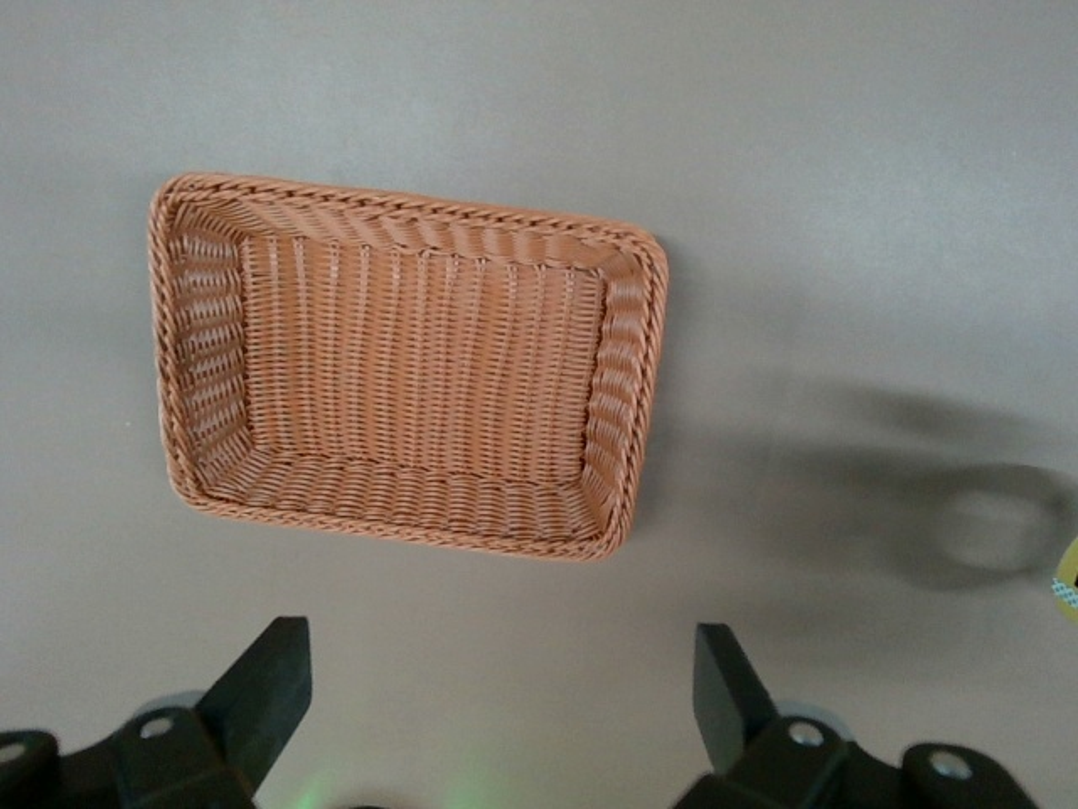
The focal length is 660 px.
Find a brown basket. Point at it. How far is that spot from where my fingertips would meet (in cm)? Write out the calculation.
Where the fingertips would meet: pixel (503, 658), depth ≈ 16.4 cm
Brown basket: pixel (401, 366), depth ≈ 51.0 cm
Forward = object depth - fingertip depth = 51.0 - 16.4 = 34.6 cm
Right of the fingertips ≈ -10.1 cm
Down from the fingertips ≈ -9.8 cm
Distance = √(forward² + right² + down²) = √(34.6² + (-10.1)² + (-9.8)²) = 37.4 cm
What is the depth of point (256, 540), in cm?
56.2
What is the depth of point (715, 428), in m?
0.521
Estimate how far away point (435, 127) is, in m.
0.463
